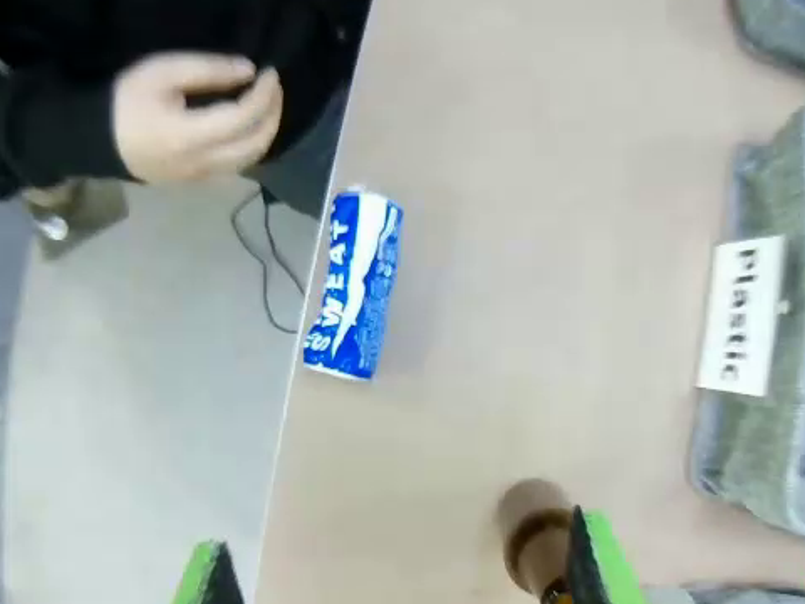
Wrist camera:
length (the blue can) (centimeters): 12.5
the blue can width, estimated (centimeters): 4.4
